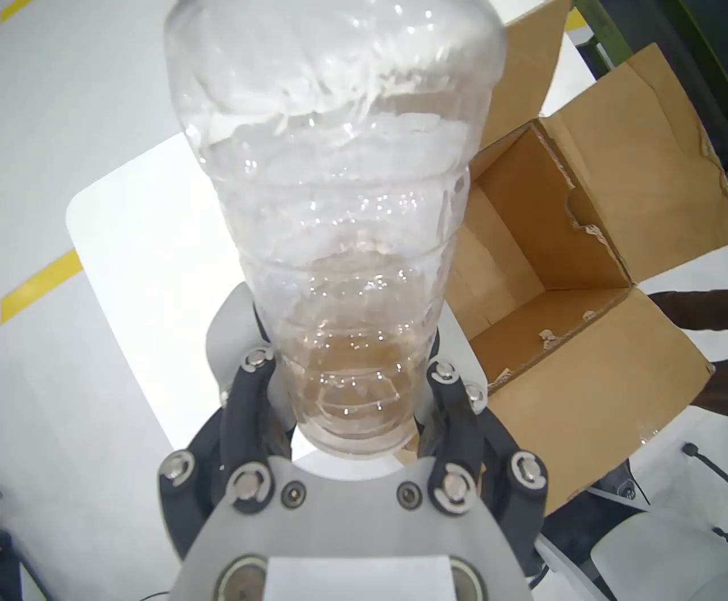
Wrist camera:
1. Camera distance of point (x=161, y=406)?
Looking through the camera, point (x=161, y=406) is about 45.3 centimeters away.
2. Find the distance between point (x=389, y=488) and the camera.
The z-distance from the camera to point (x=389, y=488) is 6.0 centimeters.
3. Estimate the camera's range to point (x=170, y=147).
From where the picture was taken, point (x=170, y=147) is about 45.0 centimeters away.
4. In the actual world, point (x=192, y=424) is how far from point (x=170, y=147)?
The direct distance between point (x=192, y=424) and point (x=170, y=147) works out to 47.9 centimeters.
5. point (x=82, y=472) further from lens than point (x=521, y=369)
Yes.
